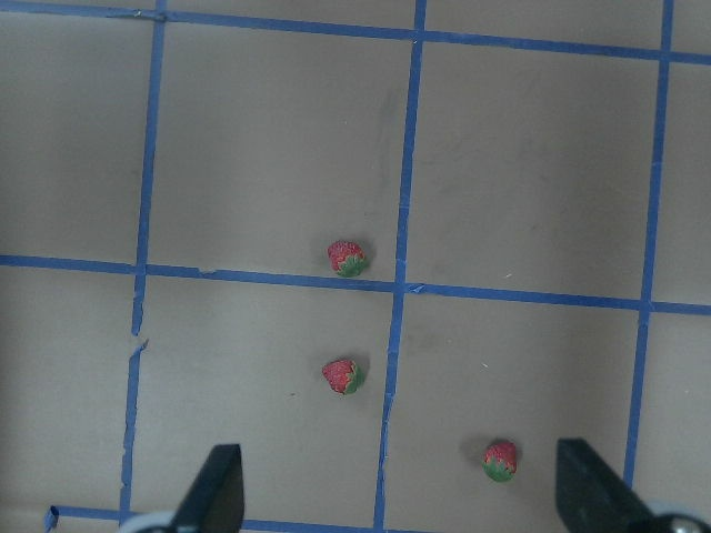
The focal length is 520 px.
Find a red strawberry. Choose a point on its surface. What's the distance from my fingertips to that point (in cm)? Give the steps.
Where the fingertips would meet: at (396, 453), depth ≈ 16.0 cm
Red strawberry: at (347, 255), depth ≈ 45.8 cm
Ahead = object depth − fingertip depth = 45.8 − 16.0 = 29.8 cm
Right of the fingertips ≈ -2.1 cm
Down from the fingertips ≈ -6.9 cm
Total distance = √(ahead² + right² + down²) = √(29.8² + (-2.1)² + (-6.9)²) = 30.7 cm
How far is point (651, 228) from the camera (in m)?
0.490
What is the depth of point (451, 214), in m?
0.487
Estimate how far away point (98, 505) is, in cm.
49.2
